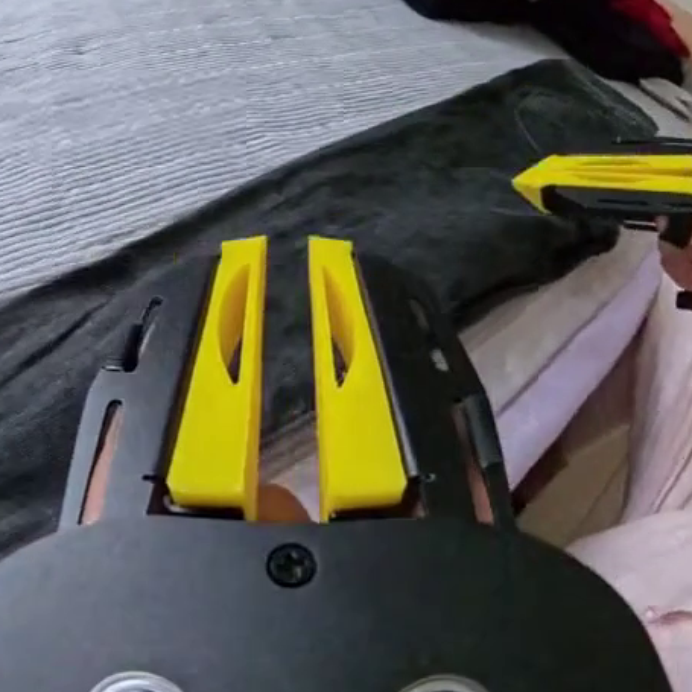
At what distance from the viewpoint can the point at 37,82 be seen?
1.239 feet

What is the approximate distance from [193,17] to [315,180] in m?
0.46

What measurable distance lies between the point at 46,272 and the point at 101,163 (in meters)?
0.14

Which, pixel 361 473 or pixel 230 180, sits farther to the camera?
pixel 230 180

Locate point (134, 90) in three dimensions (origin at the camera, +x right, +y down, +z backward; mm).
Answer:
(-256, -297, -412)

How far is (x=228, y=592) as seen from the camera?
2.05 inches

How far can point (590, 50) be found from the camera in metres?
0.80

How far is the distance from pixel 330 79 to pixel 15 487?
0.58 metres

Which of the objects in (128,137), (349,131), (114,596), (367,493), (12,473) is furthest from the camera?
(349,131)

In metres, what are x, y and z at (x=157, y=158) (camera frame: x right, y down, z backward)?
(-0.190, -0.181, -0.375)

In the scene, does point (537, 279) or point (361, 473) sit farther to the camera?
point (537, 279)

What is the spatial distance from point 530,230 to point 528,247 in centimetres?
1.9

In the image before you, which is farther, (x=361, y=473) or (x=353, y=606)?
(x=361, y=473)

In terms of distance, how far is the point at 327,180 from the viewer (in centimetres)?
36.1

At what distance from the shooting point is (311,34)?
0.57m

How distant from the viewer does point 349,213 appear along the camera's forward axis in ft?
1.16

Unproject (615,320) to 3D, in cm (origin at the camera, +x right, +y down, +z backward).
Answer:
(32.2, -1.4, -46.7)

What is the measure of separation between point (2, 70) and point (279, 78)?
395 mm

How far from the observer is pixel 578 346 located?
0.43 metres

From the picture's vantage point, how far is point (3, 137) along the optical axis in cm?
33.2

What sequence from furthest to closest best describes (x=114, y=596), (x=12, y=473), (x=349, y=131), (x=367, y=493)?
(x=349, y=131), (x=12, y=473), (x=367, y=493), (x=114, y=596)

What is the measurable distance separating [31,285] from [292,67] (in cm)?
45.1

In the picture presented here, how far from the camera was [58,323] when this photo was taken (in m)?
0.27
